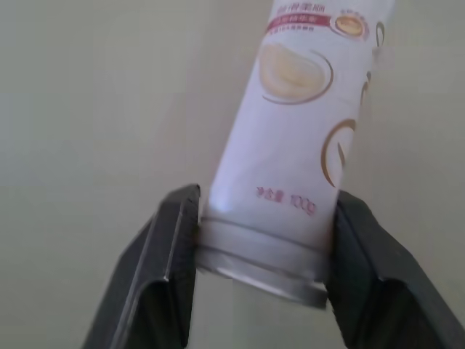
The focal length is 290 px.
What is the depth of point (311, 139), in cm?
8.2
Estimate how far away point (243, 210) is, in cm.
7.7
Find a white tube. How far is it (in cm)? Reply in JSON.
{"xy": [265, 236], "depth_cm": 7.3}
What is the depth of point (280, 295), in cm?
6.8
